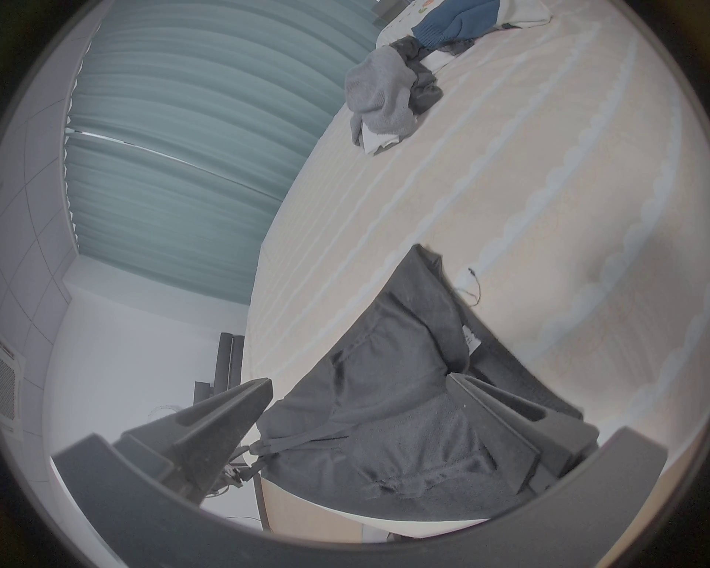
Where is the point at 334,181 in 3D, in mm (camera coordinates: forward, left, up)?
(468, 55, 273)

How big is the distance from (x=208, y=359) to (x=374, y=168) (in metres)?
2.54

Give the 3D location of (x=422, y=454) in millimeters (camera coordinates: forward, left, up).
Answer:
(114, -53, -132)

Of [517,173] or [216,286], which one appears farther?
[216,286]

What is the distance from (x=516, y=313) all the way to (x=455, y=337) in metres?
0.05

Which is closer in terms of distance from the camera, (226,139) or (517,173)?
(517,173)

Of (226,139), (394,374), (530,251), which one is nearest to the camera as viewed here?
(530,251)

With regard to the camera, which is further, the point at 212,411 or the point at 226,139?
the point at 226,139

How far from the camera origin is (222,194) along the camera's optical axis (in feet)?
4.25

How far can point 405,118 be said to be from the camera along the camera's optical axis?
0.23 m

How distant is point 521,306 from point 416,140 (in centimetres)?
26.8

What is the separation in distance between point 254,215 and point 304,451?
175.2 cm

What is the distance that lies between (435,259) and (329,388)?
20.3 cm

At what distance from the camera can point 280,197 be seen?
1.46 m

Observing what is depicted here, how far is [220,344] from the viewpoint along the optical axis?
6.344ft

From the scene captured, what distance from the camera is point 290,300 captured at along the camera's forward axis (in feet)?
1.54

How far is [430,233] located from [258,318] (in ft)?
2.58

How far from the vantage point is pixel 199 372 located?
168.1cm

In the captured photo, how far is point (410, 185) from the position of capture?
9.01 inches

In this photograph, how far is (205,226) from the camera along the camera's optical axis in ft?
4.76

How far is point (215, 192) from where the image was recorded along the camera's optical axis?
1.27 meters

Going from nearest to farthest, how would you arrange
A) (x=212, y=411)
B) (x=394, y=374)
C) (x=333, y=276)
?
(x=212, y=411) → (x=394, y=374) → (x=333, y=276)

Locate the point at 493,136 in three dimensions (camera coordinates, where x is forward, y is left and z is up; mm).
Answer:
(141, -146, 155)
